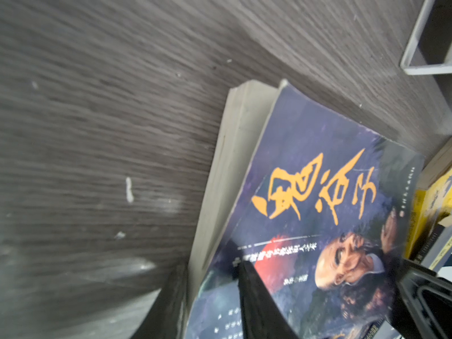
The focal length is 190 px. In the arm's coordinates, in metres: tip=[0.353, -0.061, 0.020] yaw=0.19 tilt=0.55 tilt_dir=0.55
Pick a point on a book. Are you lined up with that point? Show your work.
Book: pixel (311, 187)
Where the gripper would land: (210, 274)
Gap right in the picture ≈ 0.054 m
Gap up in the picture ≈ 0.036 m
Picture right, in the arm's axes = (cos(yaw), sin(yaw)) = (cos(0.19), sin(0.19)) = (0.982, 0.189)
Picture up, in the arm's axes = (-sin(yaw), cos(yaw)) = (-0.189, 0.982)
Move = gap right · picture right + gap up · picture up = 0.054 · (0.982, 0.189) + 0.036 · (-0.189, 0.982) = (0.046, 0.046) m
Target = tip + move = (0.353, -0.061) + (0.046, 0.046) = (0.399, -0.015) m
Length of the move = √(0.046² + 0.046²) = 0.065 m
Lined up (within 0.02 m)? 0.065 ≥ 0.02, so no
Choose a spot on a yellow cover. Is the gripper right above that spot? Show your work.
Yellow cover: pixel (434, 201)
Where the gripper would land: (210, 274)
Gap right in the picture ≈ 0.372 m
Gap up in the picture ≈ -0.054 m (measured in the arm's xy plane; from this camera angle, the point appears above the landing spot)
Picture right, in the arm's axes = (cos(yaw), sin(yaw)) = (cos(0.19), sin(0.19)) = (0.982, 0.189)
Picture up, in the arm's axes = (-sin(yaw), cos(yaw)) = (-0.189, 0.982)
Move = gap right · picture right + gap up · picture up = 0.372 · (0.982, 0.189) + (-0.054) · (-0.189, 0.982) = (0.376, 0.017) m
Target = tip + move = (0.353, -0.061) + (0.376, 0.017) = (0.729, -0.044) m
Length of the move = √(0.376² + 0.017²) = 0.376 m
Lined up (within 0.02 m)? 0.376 ≥ 0.02, so no
